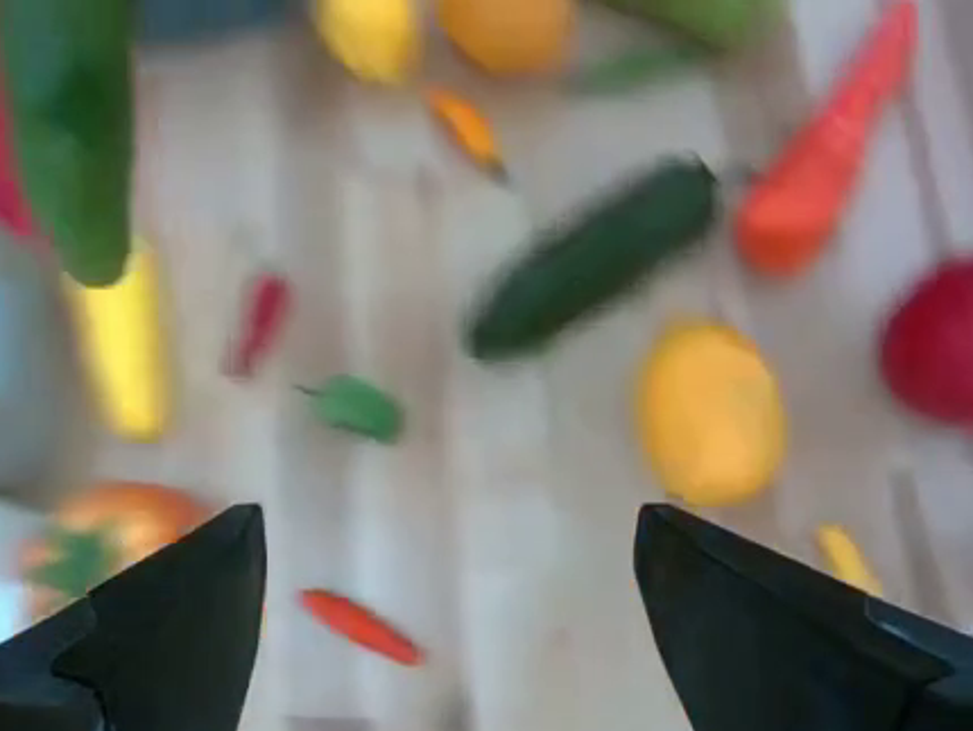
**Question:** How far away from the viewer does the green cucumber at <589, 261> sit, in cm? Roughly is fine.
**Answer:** 31 cm

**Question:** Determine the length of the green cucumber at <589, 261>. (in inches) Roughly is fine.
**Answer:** 5 in

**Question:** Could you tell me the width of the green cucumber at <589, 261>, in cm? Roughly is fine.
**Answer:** 4 cm

